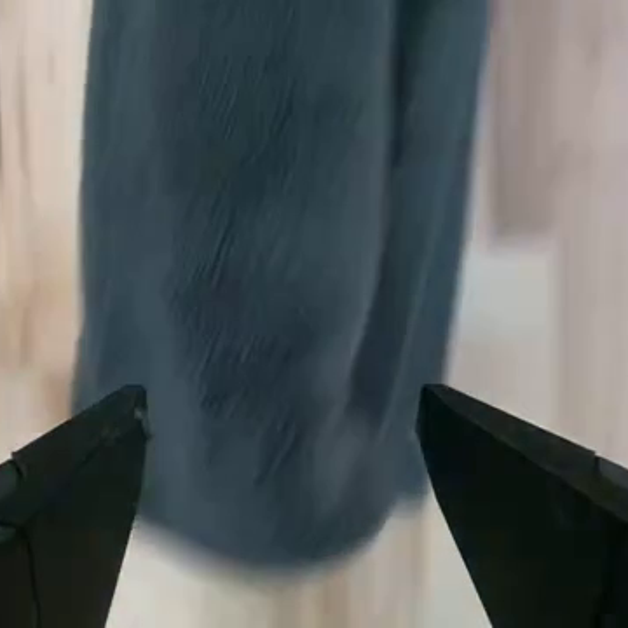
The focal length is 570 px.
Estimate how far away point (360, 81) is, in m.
0.20
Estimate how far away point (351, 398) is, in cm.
21.2
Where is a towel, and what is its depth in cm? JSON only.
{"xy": [279, 110], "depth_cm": 21.4}
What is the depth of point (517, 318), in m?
0.20
